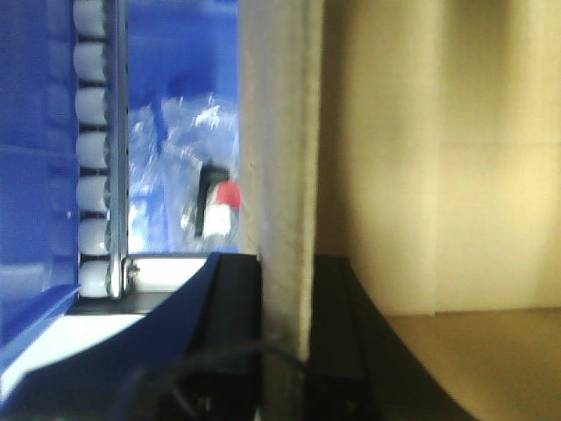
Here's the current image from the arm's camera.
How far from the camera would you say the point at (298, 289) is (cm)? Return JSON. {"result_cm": 8.2}
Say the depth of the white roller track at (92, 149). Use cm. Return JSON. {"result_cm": 38.0}
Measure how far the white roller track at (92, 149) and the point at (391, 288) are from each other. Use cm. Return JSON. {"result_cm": 27.3}
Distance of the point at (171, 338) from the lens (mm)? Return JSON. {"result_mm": 76}
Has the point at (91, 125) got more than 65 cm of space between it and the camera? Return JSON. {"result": false}
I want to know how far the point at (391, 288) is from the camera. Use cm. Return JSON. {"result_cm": 32.2}
